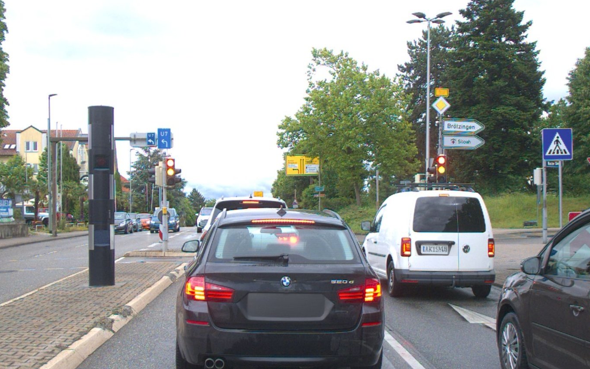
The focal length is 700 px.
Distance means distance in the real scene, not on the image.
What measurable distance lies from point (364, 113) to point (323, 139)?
273 inches

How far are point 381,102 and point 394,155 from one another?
4137 mm

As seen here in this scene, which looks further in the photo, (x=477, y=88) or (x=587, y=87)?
(x=477, y=88)

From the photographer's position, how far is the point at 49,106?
45444mm

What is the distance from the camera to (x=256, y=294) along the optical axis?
536 cm

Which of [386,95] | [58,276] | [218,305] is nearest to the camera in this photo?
[218,305]

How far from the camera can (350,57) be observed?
56.6 m

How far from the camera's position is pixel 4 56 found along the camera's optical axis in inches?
1583

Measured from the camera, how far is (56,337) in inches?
288

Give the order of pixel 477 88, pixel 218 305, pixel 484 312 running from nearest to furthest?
pixel 218 305 → pixel 484 312 → pixel 477 88

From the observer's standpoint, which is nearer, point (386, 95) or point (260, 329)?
point (260, 329)

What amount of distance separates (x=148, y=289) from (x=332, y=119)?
44.4 metres

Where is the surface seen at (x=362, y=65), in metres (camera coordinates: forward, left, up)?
(57.45, -5.52, 9.19)

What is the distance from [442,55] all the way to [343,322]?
70.7 metres

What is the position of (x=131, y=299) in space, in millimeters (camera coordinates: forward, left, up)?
(10438, 2466, -1653)

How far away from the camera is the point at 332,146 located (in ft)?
185

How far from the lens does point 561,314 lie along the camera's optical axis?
5325 mm

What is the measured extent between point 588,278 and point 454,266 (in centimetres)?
661

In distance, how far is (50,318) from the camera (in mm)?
8429

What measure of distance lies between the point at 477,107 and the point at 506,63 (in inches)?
160

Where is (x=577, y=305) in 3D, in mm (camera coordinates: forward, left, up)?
(5118, -2040, -837)

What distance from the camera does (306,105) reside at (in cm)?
5644

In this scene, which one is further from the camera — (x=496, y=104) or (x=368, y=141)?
(x=496, y=104)
